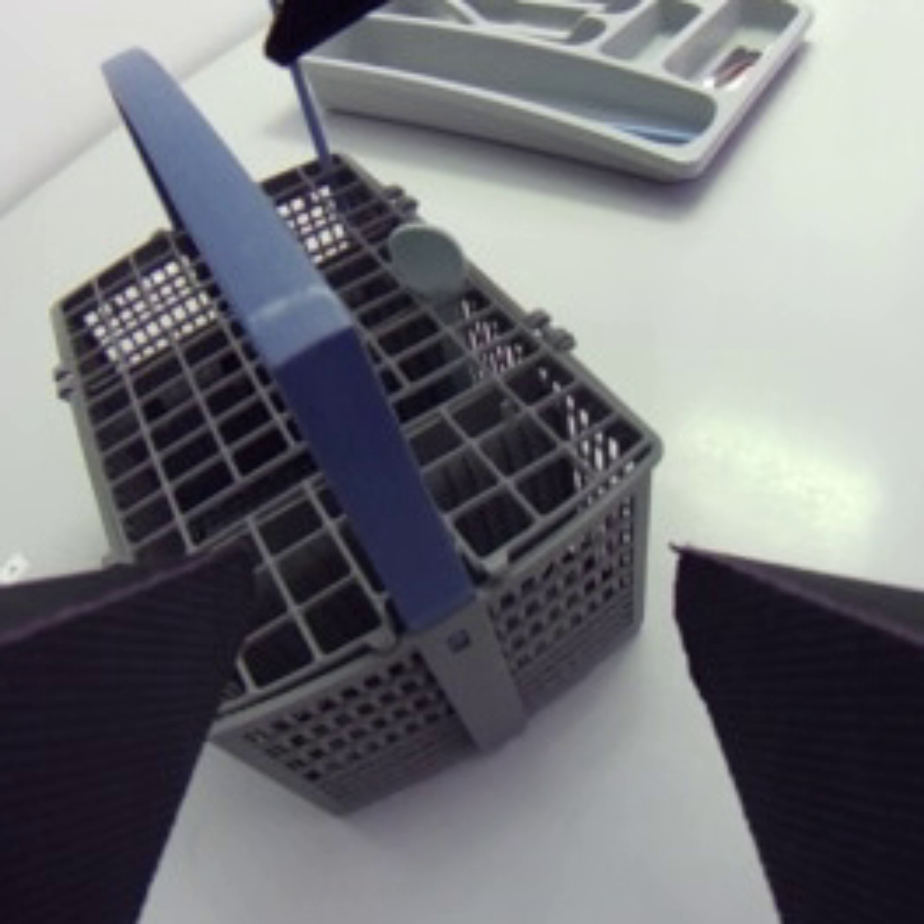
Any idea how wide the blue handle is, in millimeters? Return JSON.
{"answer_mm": 17}

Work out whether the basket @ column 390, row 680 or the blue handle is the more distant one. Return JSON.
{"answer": "basket"}

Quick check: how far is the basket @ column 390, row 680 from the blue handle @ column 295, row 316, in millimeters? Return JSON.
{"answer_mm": 116}

